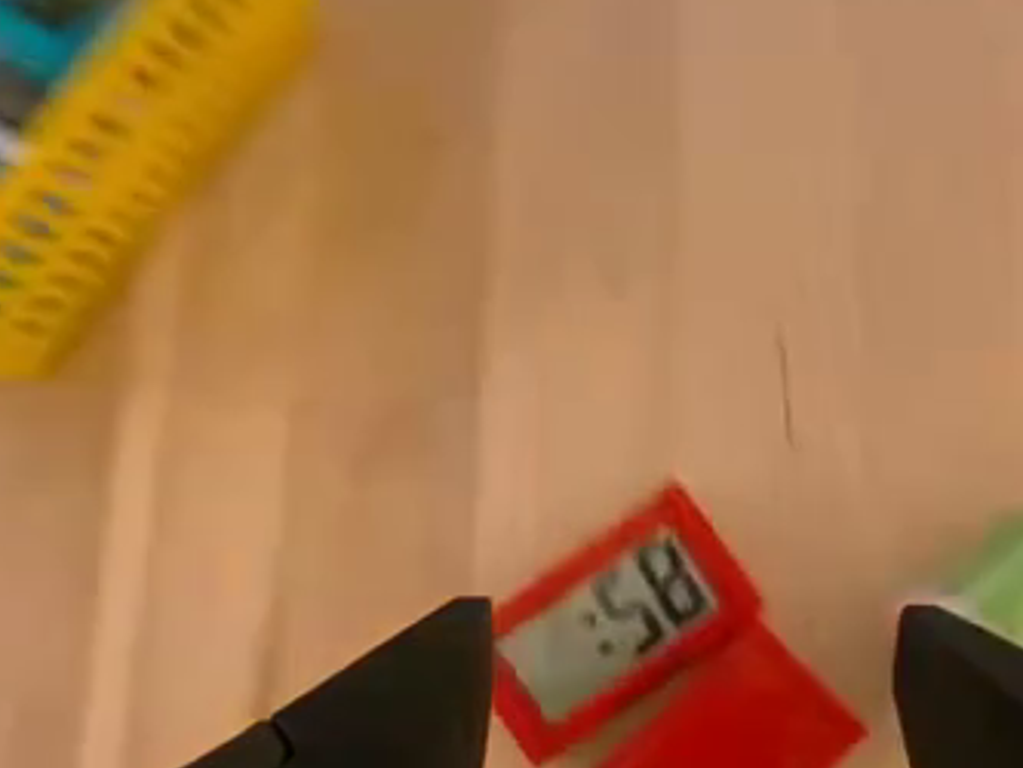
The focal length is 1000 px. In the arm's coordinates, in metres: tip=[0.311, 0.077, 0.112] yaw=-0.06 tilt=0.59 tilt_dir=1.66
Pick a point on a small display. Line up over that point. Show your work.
Small display: at (615, 622)
Where the gripper would land: (698, 673)
Gap right in the picture: about -0.018 m
Gap up in the picture: about 0.012 m
Picture right, in the arm's axes = (cos(yaw), sin(yaw)) = (cos(-0.06), sin(-0.06)) = (0.998, -0.060)
Picture up, in the arm's axes = (-sin(yaw), cos(yaw)) = (0.060, 0.998)
Move = gap right * picture right + gap up * picture up = -0.018 * (0.998, -0.060) + 0.012 * (0.060, 0.998) = (-0.017, 0.013) m
Goal = tip + move = (0.311, 0.077) + (-0.017, 0.013) = (0.294, 0.090) m
Length of the move = sqrt((-0.017)^2 + 0.013^2) = 0.021 m
Lined up before moving (within 0.02 m)? 0.021 >= 0.02, so no
